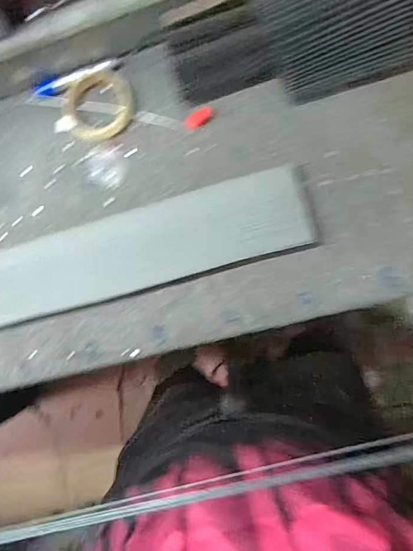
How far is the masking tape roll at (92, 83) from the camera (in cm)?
58.2
